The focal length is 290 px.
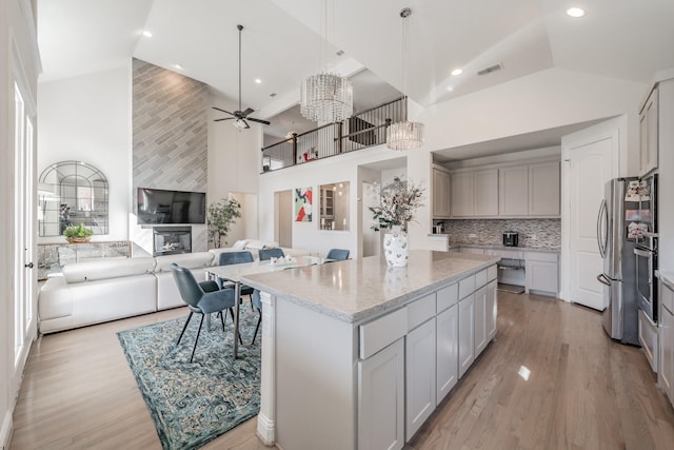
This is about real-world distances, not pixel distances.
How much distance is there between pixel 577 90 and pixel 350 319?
184 inches

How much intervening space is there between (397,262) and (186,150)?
740 centimetres

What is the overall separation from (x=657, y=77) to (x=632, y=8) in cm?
71

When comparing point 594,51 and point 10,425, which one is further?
point 594,51

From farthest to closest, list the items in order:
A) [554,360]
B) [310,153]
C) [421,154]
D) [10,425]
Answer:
[310,153]
[421,154]
[554,360]
[10,425]

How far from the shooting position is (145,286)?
3.89 m

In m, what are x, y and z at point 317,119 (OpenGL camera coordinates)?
(-0.22, 1.17, -3.20)

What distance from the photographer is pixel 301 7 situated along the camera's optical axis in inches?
123

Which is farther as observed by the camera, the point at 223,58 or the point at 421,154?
the point at 223,58

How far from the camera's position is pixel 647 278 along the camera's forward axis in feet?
8.54

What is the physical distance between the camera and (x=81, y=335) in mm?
3287

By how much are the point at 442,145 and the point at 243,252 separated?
384 centimetres

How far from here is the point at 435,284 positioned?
5.77ft

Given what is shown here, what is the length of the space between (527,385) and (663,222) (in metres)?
1.70

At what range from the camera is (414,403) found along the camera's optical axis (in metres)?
1.63

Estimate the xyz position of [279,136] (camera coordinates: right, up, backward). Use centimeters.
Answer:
(-224, 346, -1120)

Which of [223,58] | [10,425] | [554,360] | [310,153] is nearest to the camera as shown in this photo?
[10,425]

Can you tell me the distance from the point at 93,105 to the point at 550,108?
935cm

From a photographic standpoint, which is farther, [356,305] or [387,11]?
[387,11]

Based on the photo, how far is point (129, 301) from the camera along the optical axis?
3.78 meters

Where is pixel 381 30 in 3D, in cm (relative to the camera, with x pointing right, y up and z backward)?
(53, 230, -339)

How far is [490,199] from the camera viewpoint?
5.52 m

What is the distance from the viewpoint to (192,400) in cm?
208
